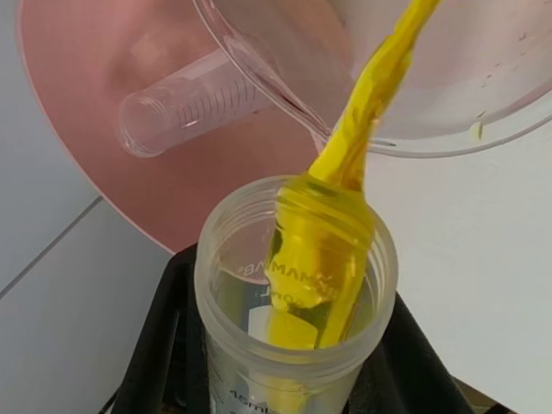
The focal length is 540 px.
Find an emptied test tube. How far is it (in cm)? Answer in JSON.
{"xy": [205, 95], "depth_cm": 23.6}
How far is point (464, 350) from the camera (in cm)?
33.0
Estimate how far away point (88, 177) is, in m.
0.269
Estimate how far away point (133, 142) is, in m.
0.255
